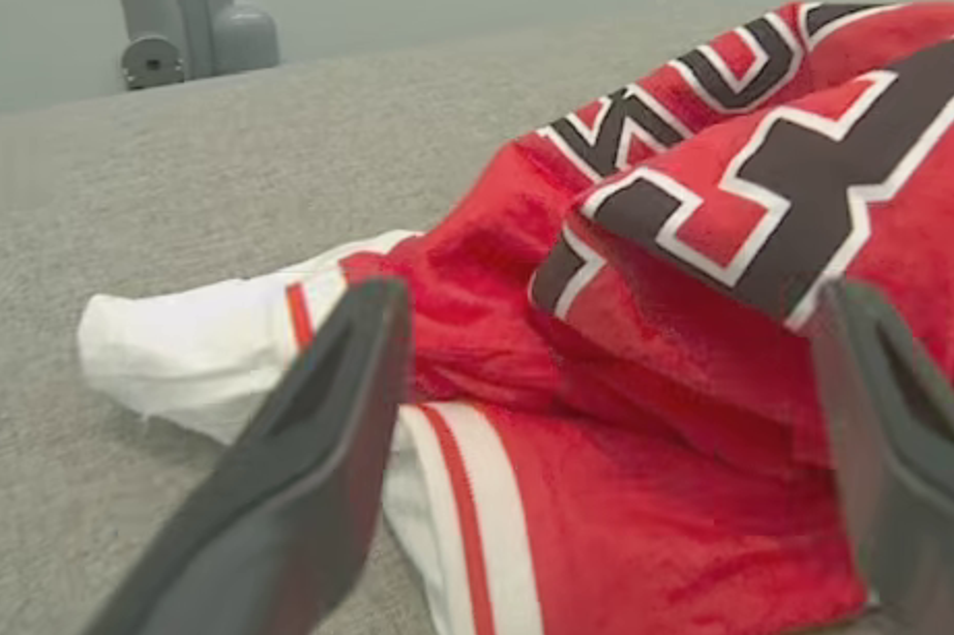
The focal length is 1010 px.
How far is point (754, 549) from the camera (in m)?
0.205
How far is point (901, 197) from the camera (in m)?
0.162
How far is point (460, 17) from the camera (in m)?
0.741
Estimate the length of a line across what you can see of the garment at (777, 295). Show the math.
Real size ≈ 12.9 cm
Edge pixels: (773, 13), (782, 633)
Size in the image = √((782 - 773)² + (633 - 13)²) = 620 px
